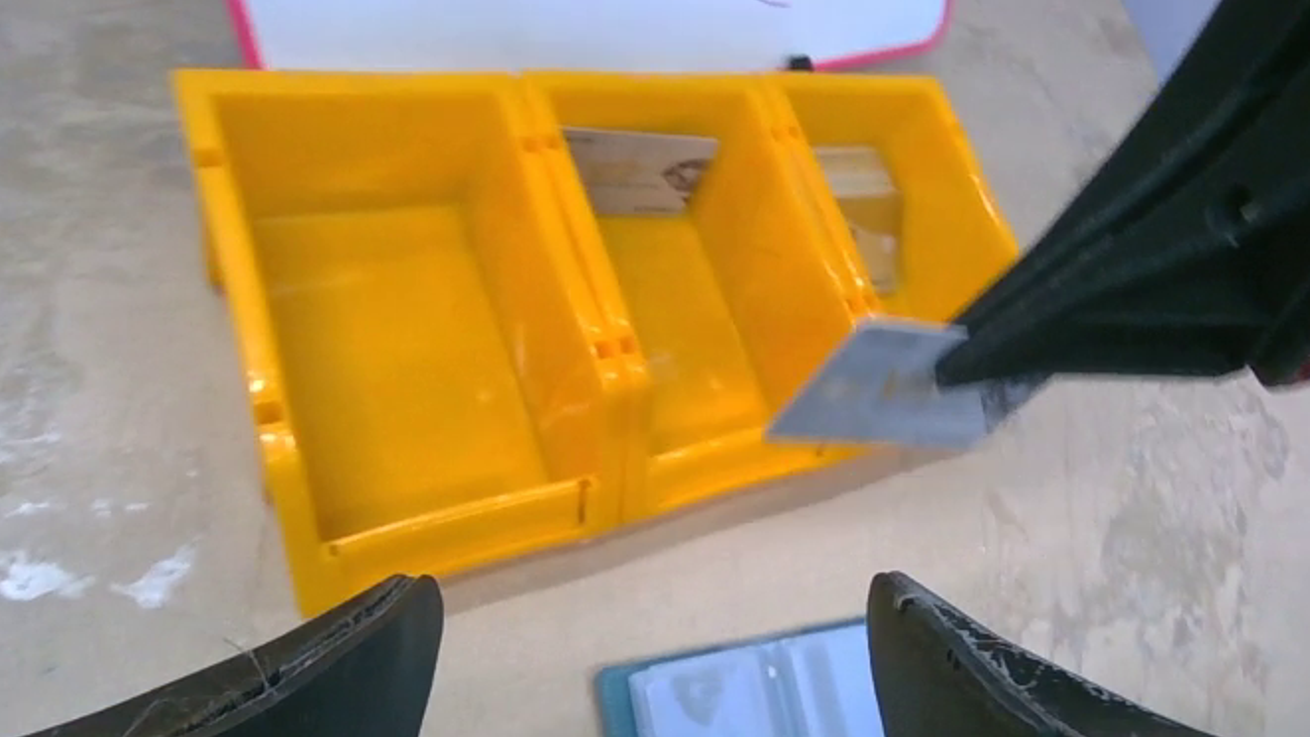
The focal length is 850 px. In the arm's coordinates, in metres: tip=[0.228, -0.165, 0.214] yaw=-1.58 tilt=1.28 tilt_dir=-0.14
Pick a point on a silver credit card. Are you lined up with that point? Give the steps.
Silver credit card: pixel (871, 403)
Where the gripper would land if it went straight down: (447, 722)
Offset right in the image ~ 0.078 m
Offset up in the image ~ 0.073 m
Image right, in the arm's axes = (cos(yaw), sin(yaw)) = (cos(-1.58), sin(-1.58)) = (-0.009, -1.000)
Image up, in the arm's axes = (-sin(yaw), cos(yaw)) = (1.000, -0.009)
Move = offset right * image right + offset up * image up = 0.078 * (-0.009, -1.000) + 0.073 * (1.000, -0.009) = (0.072, -0.079) m
New position = tip + move = (0.228, -0.165) + (0.072, -0.079) = (0.300, -0.244) m
Length of the move = sqrt(0.072**2 + (-0.079)**2) = 0.107 m
Lined up (within 0.02 m)? 0.107 >= 0.02, so no
